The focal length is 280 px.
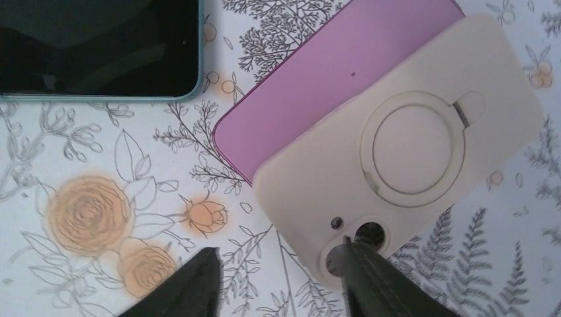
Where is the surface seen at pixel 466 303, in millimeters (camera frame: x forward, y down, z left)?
(157, 80, -103)

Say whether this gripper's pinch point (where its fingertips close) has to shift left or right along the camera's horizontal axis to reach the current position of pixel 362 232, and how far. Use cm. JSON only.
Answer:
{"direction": "right", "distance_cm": 3.8}

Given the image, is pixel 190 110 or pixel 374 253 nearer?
pixel 374 253

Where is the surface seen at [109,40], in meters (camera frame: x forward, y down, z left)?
(0.134, -0.058, 0.082)

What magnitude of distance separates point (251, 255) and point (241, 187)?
35mm

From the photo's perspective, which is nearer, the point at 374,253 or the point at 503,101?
the point at 374,253

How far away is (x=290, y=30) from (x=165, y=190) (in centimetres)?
10.6

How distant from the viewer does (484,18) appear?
0.142 meters

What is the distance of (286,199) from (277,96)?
0.175ft

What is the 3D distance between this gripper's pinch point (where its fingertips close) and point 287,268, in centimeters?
5.7

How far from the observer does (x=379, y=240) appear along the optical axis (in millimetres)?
139

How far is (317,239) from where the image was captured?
134 mm

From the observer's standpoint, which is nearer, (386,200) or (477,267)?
(386,200)

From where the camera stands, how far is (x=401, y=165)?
0.453 ft

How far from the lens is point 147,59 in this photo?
13.4 cm

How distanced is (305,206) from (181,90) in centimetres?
7.9

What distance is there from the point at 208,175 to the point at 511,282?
180mm

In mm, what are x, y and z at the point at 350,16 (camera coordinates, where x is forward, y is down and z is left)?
(152, -78, -37)

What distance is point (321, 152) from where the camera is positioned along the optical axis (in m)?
0.133

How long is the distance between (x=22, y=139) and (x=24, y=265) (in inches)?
2.39

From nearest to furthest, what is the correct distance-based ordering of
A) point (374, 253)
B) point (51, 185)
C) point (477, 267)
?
point (374, 253)
point (51, 185)
point (477, 267)

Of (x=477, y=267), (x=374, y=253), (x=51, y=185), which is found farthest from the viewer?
(x=477, y=267)

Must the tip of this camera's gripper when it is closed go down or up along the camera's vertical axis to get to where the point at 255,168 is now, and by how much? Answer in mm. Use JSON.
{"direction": "up", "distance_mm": 30}

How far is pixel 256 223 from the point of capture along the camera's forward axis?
147 mm

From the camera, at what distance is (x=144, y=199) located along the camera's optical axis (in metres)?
0.141

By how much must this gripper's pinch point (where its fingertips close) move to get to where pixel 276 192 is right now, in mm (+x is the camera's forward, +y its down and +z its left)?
(37, -19, 4)

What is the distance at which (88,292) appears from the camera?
138mm
